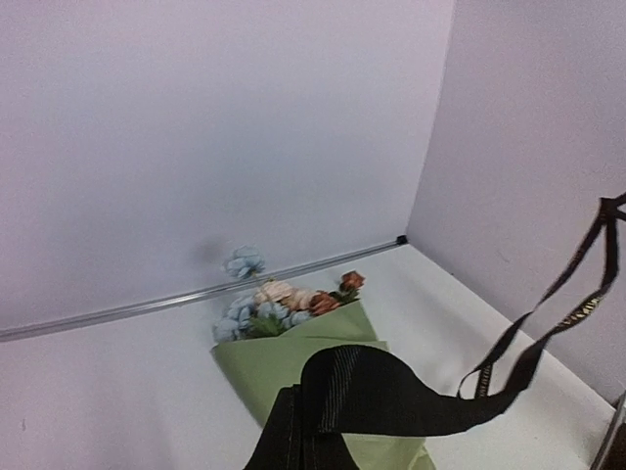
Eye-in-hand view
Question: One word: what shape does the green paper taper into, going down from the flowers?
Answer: Cone

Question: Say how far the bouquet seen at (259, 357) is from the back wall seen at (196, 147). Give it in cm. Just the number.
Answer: 34.5

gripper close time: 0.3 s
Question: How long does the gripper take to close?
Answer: The gripper takes 0.3 s to close.

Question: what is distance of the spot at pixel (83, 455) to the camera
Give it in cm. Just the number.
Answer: 30.9

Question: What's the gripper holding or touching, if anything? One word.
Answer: Ribbon

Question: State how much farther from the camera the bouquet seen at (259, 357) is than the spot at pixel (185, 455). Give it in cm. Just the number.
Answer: 10.6

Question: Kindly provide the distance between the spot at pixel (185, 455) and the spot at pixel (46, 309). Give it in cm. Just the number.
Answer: 38.1

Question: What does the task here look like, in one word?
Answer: Wrapping

